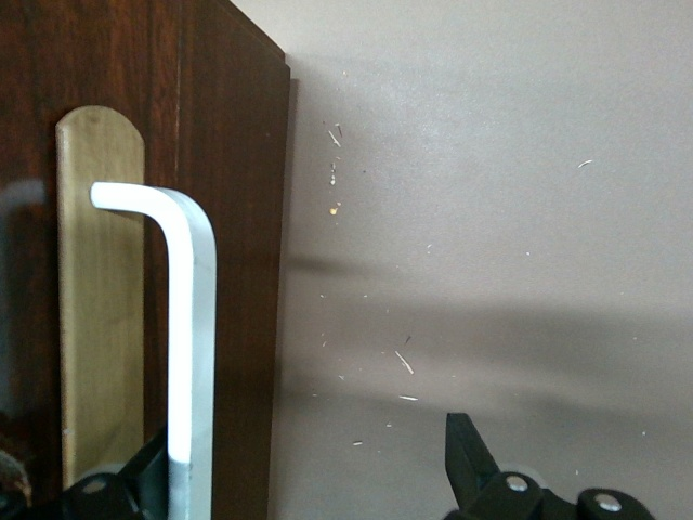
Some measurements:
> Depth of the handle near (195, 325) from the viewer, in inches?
It's about 5 inches away.
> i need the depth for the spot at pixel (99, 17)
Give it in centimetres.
Depth: 12 centimetres.
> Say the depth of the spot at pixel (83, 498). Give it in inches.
Around 4 inches.
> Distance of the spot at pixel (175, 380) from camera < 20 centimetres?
Yep.
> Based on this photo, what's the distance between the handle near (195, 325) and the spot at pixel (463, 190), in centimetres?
My estimate is 17 centimetres.
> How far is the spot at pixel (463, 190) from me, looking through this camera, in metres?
0.24 metres.
